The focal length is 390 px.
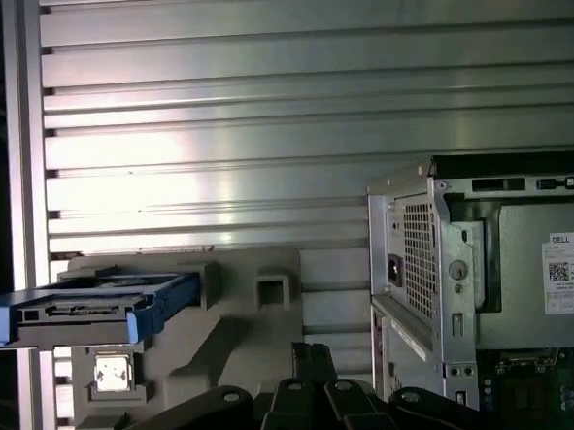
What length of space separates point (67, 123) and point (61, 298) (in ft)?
0.686

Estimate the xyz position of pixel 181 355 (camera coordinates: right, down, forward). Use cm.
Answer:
(-9.8, 13.0, 35.3)

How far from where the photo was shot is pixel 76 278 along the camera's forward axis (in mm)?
313

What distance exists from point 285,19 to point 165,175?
0.612ft

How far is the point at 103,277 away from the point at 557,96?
0.444m

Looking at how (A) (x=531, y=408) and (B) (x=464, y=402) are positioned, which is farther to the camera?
(A) (x=531, y=408)

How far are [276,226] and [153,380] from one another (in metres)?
0.182

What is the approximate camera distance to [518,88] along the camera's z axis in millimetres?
358

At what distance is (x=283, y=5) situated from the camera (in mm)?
364

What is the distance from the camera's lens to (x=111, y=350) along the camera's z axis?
0.344 m

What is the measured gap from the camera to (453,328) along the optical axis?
18.6 centimetres

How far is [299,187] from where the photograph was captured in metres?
0.362

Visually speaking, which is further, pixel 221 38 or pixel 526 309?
pixel 221 38

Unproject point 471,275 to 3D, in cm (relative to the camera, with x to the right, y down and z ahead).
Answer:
(9.0, 2.9, 18.6)

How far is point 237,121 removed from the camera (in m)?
0.363

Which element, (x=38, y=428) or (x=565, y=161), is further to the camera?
(x=38, y=428)

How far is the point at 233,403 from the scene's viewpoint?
0.333 feet

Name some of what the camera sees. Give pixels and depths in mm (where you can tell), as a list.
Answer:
- computer case [413, 248]: 272 mm
- ribbed metal worktop [267, 93]: 363 mm
- disk [73, 312]: 210 mm
- grey holder [256, 315]
